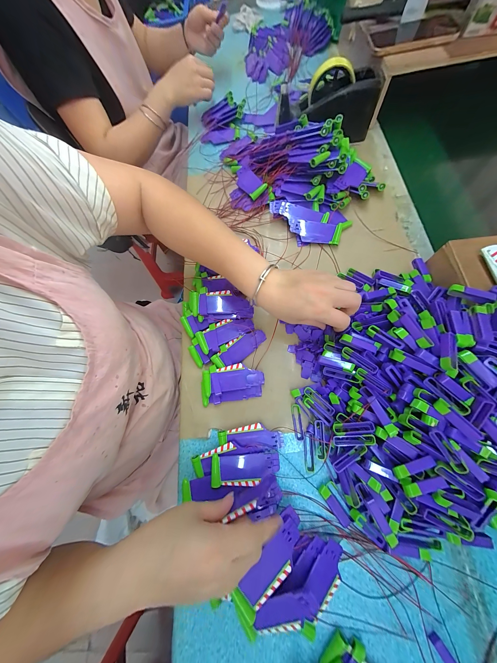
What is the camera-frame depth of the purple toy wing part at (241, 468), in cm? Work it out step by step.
Edges: (210, 471), (279, 468)
Physical size across the view ≈ 9.1 cm
Size in the image = √((279 - 210)² + (471 - 468)²) = 69 px
Focal length ≈ 210 px
Depth = focal length · physical size / size in the image = 210 · 9.1 / 69 = 27.7 cm
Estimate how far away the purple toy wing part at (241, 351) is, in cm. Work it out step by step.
Edges: (216, 367), (263, 332)
Physical size across the view ≈ 9.3 cm
Size in the image = √((263 - 216)² + (367 - 332)²) = 59 px
Depth = focal length · physical size / size in the image = 210 · 9.3 / 59 = 33.1 cm
